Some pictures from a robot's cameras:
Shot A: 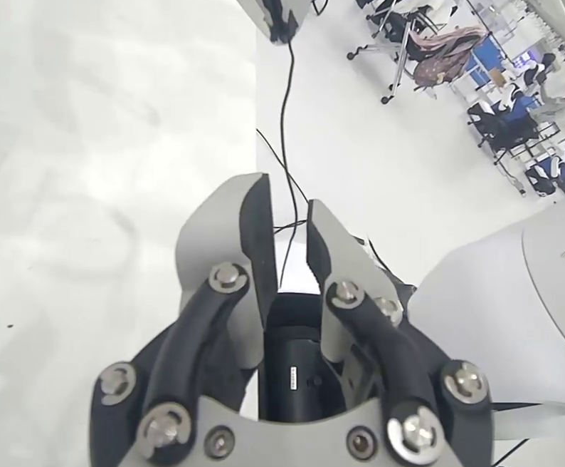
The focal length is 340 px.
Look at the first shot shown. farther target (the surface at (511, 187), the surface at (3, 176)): The surface at (511, 187)
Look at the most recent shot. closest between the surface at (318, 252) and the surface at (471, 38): The surface at (318, 252)
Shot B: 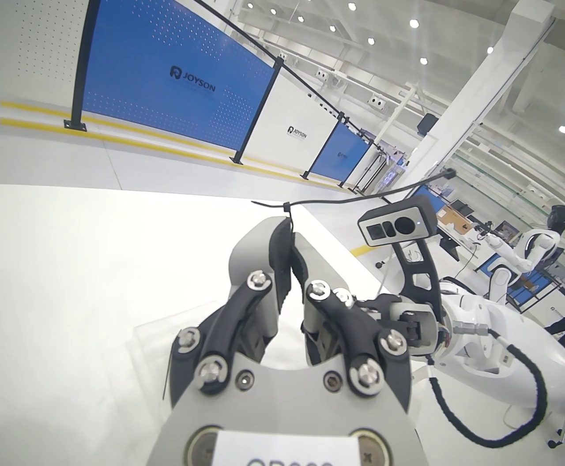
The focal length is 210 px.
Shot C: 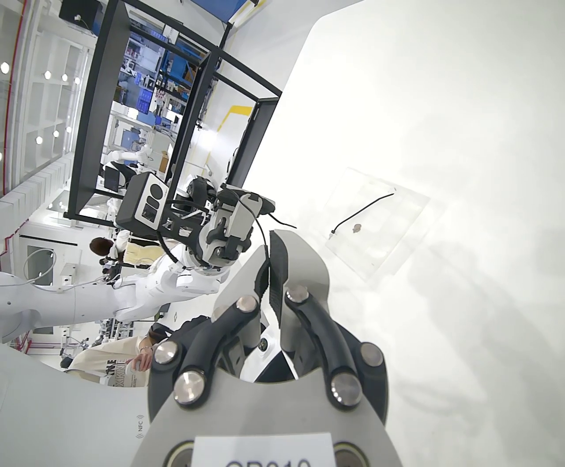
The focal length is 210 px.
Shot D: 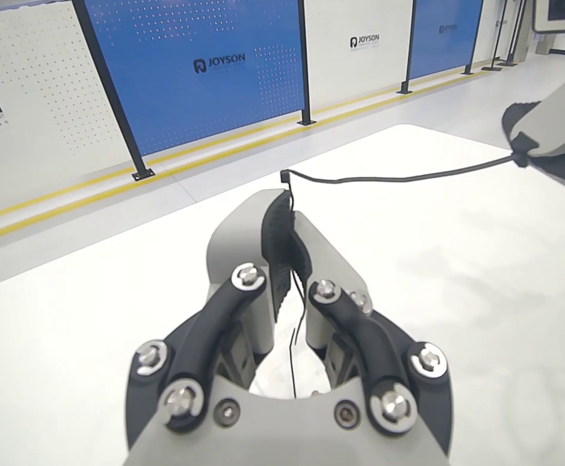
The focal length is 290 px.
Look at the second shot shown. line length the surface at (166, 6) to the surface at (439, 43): 4.8 metres
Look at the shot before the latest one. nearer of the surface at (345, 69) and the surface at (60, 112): The surface at (345, 69)
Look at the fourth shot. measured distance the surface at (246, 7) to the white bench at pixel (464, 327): 2.2 metres
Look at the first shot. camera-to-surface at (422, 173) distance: 2.7 metres
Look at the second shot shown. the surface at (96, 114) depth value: 1.5 metres
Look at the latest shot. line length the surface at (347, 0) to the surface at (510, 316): 2.7 metres
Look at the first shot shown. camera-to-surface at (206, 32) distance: 0.4 metres
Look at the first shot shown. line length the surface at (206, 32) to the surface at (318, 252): 0.4 metres
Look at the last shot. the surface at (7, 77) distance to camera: 1.3 metres
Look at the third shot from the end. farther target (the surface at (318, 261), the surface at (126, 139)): The surface at (126, 139)
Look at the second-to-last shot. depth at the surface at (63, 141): 3.8 metres
